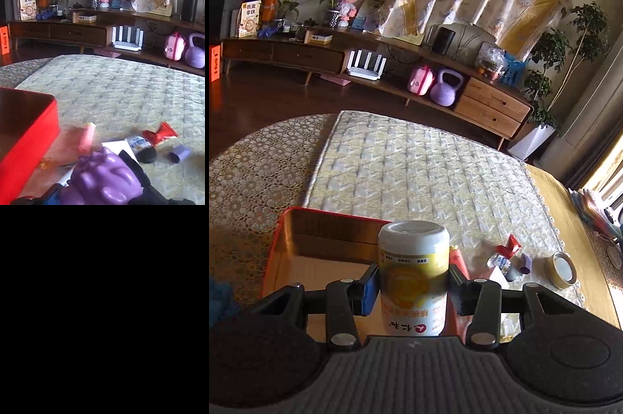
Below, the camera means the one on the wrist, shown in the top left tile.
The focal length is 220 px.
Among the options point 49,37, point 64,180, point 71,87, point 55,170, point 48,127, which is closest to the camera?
point 64,180

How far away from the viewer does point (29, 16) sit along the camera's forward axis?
2092 millimetres

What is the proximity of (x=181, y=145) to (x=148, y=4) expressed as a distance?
1661 millimetres

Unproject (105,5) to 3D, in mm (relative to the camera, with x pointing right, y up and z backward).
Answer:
(24, 888, -1865)

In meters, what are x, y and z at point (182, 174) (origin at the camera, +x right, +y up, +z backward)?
(0.111, -0.096, -0.276)

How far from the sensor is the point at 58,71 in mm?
544

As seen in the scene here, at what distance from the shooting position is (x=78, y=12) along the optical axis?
1.792 m

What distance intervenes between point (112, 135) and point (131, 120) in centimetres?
5.8

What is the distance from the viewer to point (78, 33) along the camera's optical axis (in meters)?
1.829

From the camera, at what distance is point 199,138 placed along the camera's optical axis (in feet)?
1.139

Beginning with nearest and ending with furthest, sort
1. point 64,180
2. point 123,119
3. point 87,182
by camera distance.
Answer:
point 87,182, point 64,180, point 123,119

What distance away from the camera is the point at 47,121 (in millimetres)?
291

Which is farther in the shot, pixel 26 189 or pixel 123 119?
pixel 123 119

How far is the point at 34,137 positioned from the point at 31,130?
0.013m

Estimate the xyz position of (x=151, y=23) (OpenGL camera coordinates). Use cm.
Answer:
(43.3, 72.2, -186.0)

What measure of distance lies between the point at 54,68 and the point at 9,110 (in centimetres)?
22.2

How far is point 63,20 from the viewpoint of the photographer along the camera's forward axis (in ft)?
6.198

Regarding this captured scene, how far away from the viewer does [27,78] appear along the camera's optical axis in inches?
20.99

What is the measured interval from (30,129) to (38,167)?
0.061 m

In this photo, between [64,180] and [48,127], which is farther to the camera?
[48,127]

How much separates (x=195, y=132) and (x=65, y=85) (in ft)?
0.955

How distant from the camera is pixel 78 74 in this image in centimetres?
53.6

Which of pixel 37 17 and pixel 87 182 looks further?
pixel 37 17
